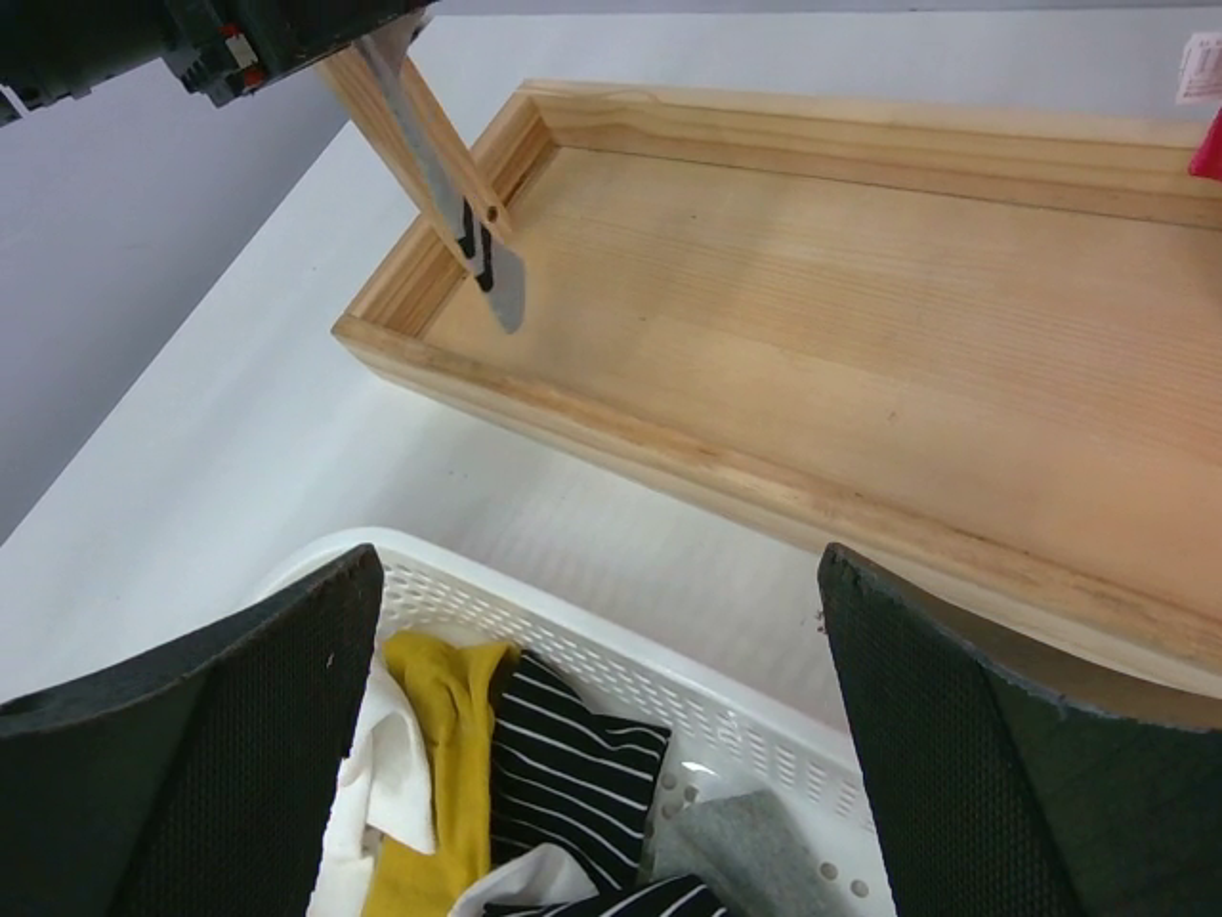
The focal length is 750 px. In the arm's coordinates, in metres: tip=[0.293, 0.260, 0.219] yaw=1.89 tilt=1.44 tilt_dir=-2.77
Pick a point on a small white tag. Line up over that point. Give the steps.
Small white tag: pixel (1194, 77)
Where the gripper would land: (729, 707)
Error right in the picture ≈ 0.208 m
Error up in the picture ≈ 0.218 m
Picture right, in the arm's axes = (cos(yaw), sin(yaw)) = (cos(1.89), sin(1.89)) = (-0.314, 0.949)
Picture up, in the arm's axes = (-sin(yaw), cos(yaw)) = (-0.949, -0.314)
Move = error right × picture right + error up × picture up = 0.208 × (-0.314, 0.949) + 0.218 × (-0.949, -0.314) = (-0.272, 0.129) m
Target = tip + move = (0.293, 0.260) + (-0.272, 0.129) = (0.021, 0.389) m
Length of the move = √((-0.272)² + 0.129²) = 0.301 m
Already lined up (within 0.02 m)? 0.301 ≥ 0.02, so no
